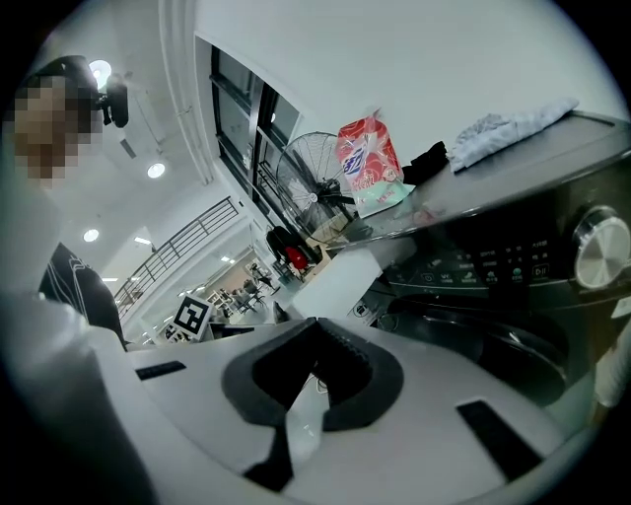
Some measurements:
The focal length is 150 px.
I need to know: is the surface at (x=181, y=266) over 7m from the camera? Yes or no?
no
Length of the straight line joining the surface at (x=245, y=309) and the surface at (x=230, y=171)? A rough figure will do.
4.6m
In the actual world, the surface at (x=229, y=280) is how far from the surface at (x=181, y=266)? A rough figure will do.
1.8m
